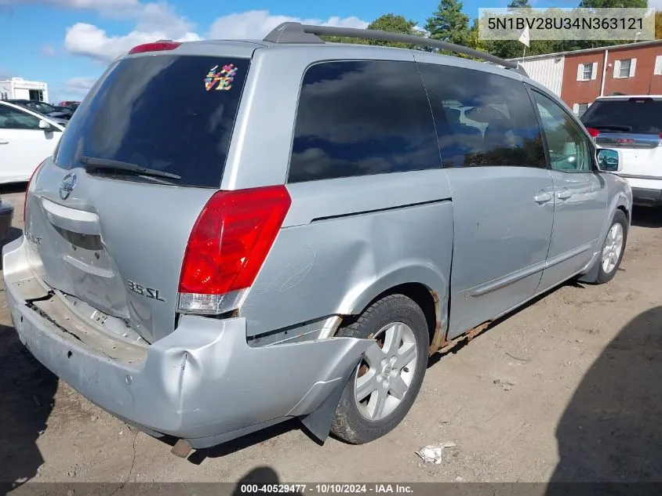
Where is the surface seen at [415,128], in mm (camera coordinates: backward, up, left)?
(-2795, 607, -429)

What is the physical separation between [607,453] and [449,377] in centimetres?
100

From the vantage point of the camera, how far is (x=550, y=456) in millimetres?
2745

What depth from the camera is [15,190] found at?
1028 centimetres

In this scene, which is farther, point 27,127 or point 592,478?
point 27,127

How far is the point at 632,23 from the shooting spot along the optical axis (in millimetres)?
44767

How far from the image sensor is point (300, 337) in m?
2.20

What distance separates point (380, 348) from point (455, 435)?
674 millimetres

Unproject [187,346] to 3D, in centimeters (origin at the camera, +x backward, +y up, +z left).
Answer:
(-194, -35, 51)

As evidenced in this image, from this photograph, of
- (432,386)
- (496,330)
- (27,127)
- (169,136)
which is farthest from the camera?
(27,127)

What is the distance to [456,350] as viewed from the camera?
12.7 feet

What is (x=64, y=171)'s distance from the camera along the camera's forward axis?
2.68 m

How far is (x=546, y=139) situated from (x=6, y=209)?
16.4 ft

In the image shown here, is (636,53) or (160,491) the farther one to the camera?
(636,53)

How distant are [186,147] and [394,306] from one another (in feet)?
3.90

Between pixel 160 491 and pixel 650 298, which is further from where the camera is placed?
pixel 650 298

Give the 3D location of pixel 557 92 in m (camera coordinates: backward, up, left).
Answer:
(-33.82, 9.57, -13.94)

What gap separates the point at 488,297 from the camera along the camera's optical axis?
3.35m

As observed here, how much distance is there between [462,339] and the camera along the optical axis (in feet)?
11.3

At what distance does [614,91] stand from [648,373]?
32.5m

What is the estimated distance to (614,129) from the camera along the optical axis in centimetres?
802

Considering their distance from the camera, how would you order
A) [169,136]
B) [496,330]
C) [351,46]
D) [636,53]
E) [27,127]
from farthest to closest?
[636,53]
[27,127]
[496,330]
[351,46]
[169,136]

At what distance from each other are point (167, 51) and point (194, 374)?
59.5 inches
